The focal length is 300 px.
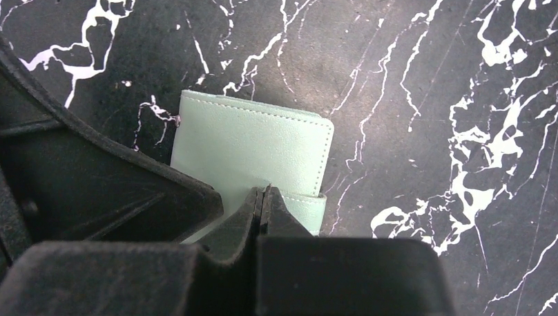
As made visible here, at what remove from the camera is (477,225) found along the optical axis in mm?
178

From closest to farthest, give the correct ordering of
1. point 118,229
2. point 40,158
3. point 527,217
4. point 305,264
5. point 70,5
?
1. point 305,264
2. point 40,158
3. point 118,229
4. point 70,5
5. point 527,217

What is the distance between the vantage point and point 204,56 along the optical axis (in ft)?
0.506

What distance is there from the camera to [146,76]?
0.508 ft

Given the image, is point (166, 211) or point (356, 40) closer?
point (166, 211)

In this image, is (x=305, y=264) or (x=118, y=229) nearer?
(x=305, y=264)

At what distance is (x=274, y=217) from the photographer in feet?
0.326

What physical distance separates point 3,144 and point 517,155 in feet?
0.760

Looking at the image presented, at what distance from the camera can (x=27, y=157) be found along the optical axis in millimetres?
87

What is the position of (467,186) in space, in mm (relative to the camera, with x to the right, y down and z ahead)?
(110, 17, 173)

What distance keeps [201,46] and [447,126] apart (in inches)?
5.50

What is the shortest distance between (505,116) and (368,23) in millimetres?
94

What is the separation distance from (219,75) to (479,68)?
0.140 meters

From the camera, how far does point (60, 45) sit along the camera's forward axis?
0.150 meters

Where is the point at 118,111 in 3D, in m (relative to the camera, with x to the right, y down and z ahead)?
(-0.085, -0.024, 0.157)

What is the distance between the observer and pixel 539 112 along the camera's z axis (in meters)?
0.167

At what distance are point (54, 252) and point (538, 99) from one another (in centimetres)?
22.0

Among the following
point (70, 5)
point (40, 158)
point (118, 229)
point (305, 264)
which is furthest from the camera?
point (70, 5)

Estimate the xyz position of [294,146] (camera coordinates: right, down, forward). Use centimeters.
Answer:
(0.8, -0.6, 15.8)

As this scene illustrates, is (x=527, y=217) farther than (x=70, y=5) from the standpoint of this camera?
Yes

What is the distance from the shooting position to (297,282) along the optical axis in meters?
0.030

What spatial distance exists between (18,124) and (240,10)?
0.108m

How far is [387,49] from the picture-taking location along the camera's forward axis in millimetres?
157
